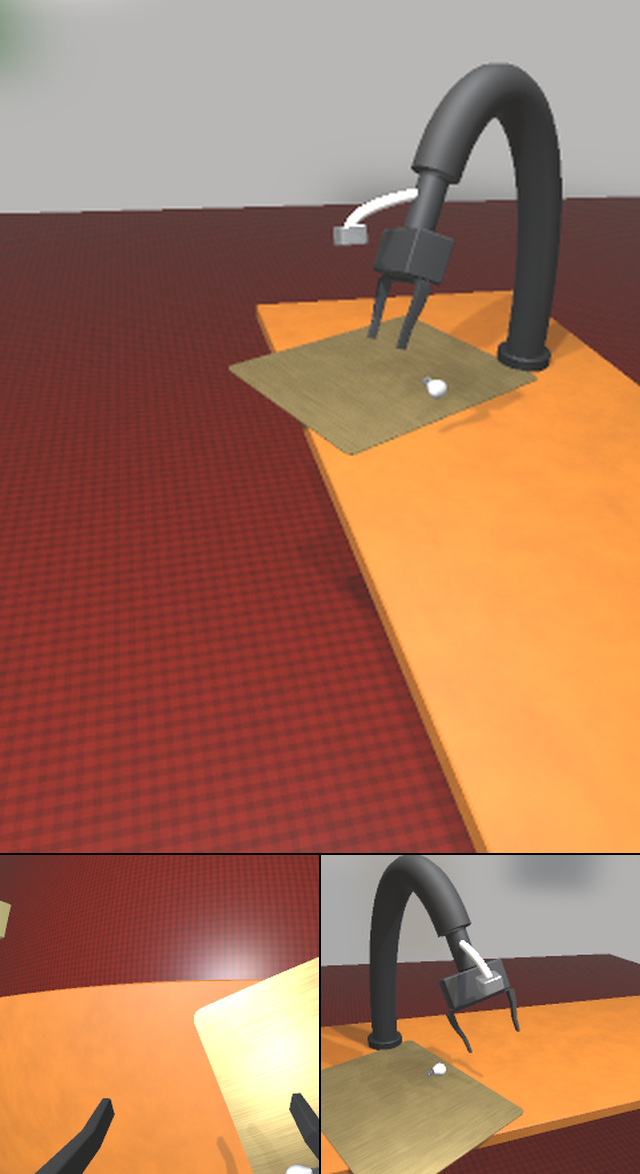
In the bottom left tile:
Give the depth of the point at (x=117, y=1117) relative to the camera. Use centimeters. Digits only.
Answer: 31.4
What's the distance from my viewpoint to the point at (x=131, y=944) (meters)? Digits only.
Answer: 1.355
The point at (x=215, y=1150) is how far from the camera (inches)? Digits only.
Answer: 10.0
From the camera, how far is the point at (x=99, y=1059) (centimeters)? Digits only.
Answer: 32.9
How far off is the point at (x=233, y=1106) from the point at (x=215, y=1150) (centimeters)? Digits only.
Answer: 6.3
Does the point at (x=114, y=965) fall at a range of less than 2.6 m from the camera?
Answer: Yes.
